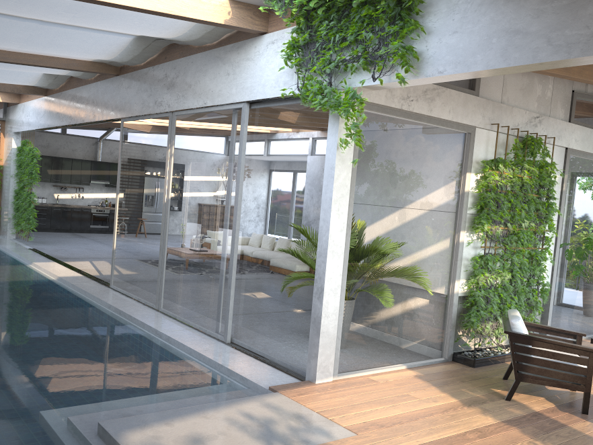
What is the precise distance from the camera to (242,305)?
6.70 m

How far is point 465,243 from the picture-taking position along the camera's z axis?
6750mm

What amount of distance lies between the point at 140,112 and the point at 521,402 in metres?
6.47

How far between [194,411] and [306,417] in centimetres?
87

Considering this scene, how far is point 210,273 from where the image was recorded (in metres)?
7.13

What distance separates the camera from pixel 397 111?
5855mm

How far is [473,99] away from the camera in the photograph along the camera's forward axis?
655 centimetres

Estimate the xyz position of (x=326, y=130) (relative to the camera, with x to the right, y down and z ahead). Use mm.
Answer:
(284, -871, 5677)

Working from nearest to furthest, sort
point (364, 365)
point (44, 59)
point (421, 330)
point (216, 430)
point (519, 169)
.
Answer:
point (216, 430) < point (364, 365) < point (421, 330) < point (519, 169) < point (44, 59)

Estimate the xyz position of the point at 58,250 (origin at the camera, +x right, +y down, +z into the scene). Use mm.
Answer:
(-5547, 652, 13888)

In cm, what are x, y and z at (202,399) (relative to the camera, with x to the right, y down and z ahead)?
(-81, 152, 508)

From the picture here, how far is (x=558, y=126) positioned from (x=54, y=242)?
12537mm

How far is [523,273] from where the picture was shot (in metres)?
7.22

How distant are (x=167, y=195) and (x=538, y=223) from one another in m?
4.81

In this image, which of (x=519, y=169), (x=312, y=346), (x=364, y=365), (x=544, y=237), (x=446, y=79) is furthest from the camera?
(x=544, y=237)

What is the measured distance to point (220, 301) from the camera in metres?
6.92

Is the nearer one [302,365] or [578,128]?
[302,365]

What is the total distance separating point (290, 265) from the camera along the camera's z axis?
603 cm

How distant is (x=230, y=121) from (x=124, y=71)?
3.50 meters

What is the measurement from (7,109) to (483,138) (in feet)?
44.3

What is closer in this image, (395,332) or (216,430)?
(216,430)

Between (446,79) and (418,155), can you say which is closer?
(446,79)

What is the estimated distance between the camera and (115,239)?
377 inches
